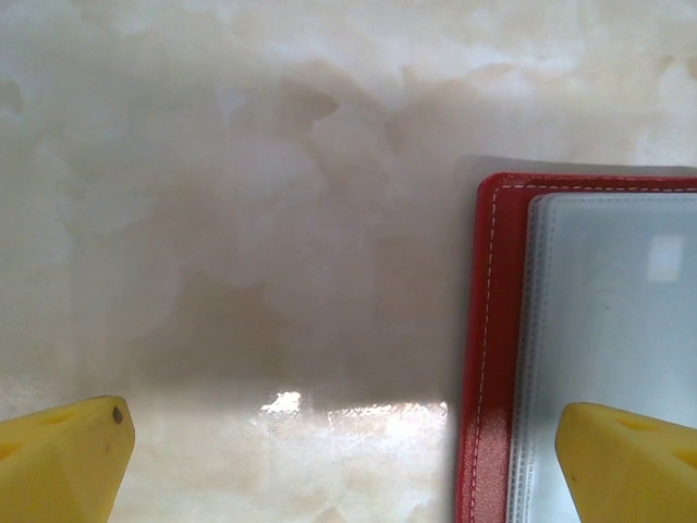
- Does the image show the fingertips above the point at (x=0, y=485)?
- Yes.
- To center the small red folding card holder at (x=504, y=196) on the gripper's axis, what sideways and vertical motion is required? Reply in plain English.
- Go 0.038 metres to the right and 0.042 metres up.
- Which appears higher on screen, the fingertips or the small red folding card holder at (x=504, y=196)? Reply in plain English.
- The small red folding card holder at (x=504, y=196) is higher in the picture.
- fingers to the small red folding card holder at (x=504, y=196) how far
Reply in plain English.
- Distance is 0.064 metres.
